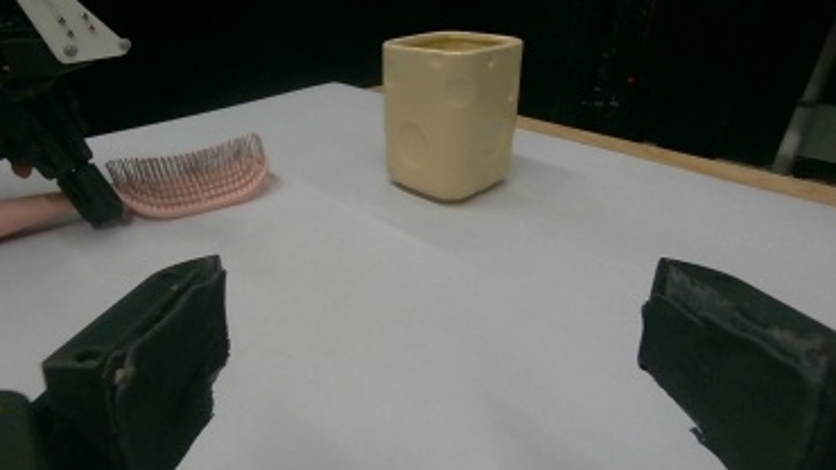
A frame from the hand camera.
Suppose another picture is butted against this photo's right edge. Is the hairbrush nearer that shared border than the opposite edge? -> no
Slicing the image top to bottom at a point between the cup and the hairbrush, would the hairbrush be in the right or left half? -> left
